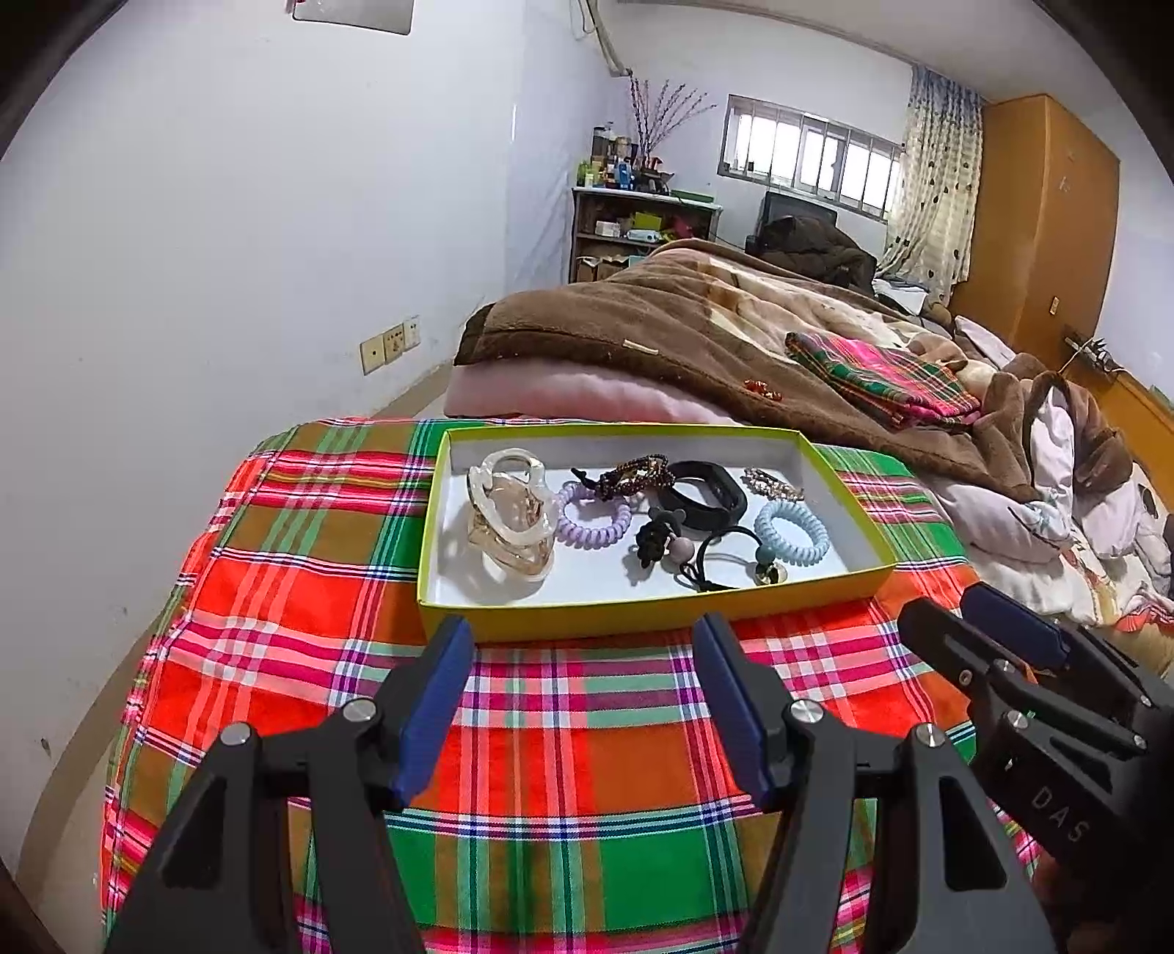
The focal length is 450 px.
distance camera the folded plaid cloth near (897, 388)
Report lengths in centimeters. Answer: Roughly 54.8 cm.
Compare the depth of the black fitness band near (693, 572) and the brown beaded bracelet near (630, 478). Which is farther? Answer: The brown beaded bracelet, by depth.
